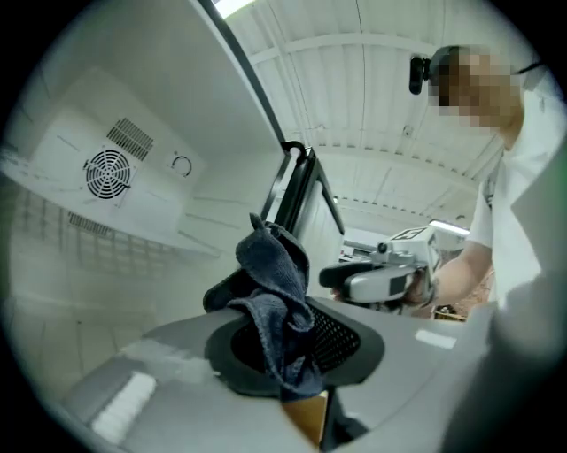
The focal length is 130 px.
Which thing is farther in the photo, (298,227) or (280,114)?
(280,114)

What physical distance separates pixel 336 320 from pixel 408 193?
3156 millimetres

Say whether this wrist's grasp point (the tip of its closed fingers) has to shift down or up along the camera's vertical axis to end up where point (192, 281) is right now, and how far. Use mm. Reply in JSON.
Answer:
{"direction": "down", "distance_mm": 34}

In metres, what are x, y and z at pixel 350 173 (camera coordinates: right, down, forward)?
(1.176, -1.080, 2.300)

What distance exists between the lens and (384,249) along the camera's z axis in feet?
0.613

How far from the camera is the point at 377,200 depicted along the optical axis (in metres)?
2.679

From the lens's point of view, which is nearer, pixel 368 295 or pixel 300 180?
pixel 368 295

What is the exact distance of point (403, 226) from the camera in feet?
8.765

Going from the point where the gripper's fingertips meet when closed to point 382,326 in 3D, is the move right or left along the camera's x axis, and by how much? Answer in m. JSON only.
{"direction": "right", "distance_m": 0.041}

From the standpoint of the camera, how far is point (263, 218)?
0.204 metres

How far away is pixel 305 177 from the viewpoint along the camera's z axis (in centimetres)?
20.7

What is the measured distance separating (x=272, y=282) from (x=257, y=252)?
0.026 metres

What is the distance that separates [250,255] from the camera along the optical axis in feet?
0.325

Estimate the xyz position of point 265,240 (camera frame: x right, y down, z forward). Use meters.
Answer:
(-0.018, 0.007, 0.102)

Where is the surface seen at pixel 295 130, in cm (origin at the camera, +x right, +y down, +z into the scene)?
(11.3, -159.0, 183.1)

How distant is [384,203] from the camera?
2680mm

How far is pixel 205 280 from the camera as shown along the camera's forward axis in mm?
184

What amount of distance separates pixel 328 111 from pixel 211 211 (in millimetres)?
2010

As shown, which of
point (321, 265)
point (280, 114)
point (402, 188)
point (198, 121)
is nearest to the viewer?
point (198, 121)

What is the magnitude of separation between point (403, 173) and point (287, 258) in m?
2.708

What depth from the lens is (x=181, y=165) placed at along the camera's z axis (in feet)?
0.756

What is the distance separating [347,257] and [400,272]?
2.889 metres

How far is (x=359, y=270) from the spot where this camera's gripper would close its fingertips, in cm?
12.5

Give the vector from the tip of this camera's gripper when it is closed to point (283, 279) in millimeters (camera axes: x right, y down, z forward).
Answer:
(-11, -17, -12)

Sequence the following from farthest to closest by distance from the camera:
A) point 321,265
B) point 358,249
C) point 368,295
1. point 358,249
2. point 321,265
3. point 368,295

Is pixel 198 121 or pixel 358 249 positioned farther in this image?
pixel 358 249

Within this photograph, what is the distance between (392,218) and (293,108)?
3.063 meters
